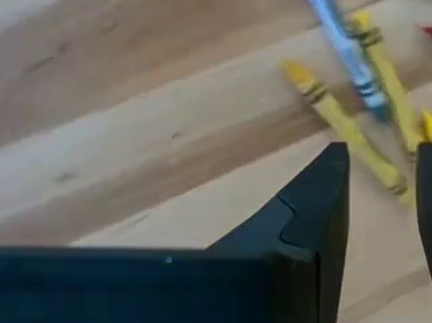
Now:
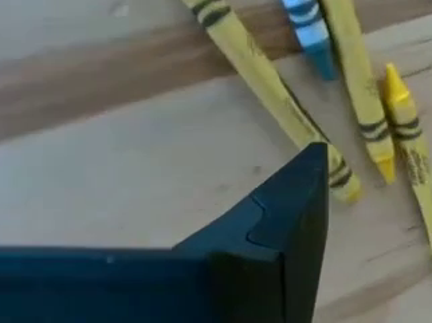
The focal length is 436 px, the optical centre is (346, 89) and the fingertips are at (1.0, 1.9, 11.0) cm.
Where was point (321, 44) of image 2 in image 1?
[381, 105]
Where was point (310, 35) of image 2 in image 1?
[374, 100]
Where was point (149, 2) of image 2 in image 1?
[279, 92]
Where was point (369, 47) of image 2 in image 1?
[411, 101]
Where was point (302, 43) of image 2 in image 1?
[369, 105]
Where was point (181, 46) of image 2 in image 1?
[298, 115]
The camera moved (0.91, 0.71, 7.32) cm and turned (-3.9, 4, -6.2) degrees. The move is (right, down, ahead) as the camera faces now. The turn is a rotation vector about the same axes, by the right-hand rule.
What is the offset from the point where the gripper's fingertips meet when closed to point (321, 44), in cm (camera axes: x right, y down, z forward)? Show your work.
Same point in image 1: (381, 105)
Lens distortion: small
With the camera's turn undone = (381, 105) rotated by (3.9, -4, 6.2) degrees = (350, 77)
Shift in y = 77 - 44 = 33 px
Pixels from centre = 77 - 89 = -12 px
Depth = (focal length * move down - pixels from centre * move ahead) / shift = (436 * 0.71 - (-12) * 7.32) / 33 = (309.56 - (-87.84)) / 33 = 397.4 / 33 = 12.0 cm
Right of the camera = (x - centre x) * depth / focal length = (321 - 346) * 12.0 / 436 = -0.7 cm
Down from the camera = (y - centre y) * depth / focal length = (44 - 89) * 12.0 / 436 = -1.2 cm
Offset = (right, down, depth) - fingertips = (-0.7, -1.2, 12.0) - (1.0, 1.9, 11.0) = (-1.7, -3.1, 1.0) cm
Between the fingers? no
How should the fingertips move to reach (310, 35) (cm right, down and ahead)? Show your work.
Same point in image 1: (374, 100)
Lens distortion: small
With the camera's turn undone = (374, 100) rotated by (3.9, -4, 6.2) degrees = (344, 72)
Shift in y = 72 - 35 = 37 px
Pixels from centre = 72 - 89 = -17 px
Depth = (focal length * move down - pixels from centre * move ahead) / shift = (436 * 0.71 - (-17) * 7.32) / 37 = (309.56 - (-124.44)) / 37 = 434 / 37 = 11.7 cm
Right of the camera = (x - centre x) * depth / focal length = (310 - 346) * 11.7 / 436 = -1.0 cm
Down from the camera = (y - centre y) * depth / focal length = (35 - 89) * 11.7 / 436 = -1.4 cm
Offset = (right, down, depth) - fingertips = (-1.0, -1.4, 11.7) - (1.0, 1.9, 11.0) = (-2.0, -3.3, 0.7) cm
Between the fingers? no
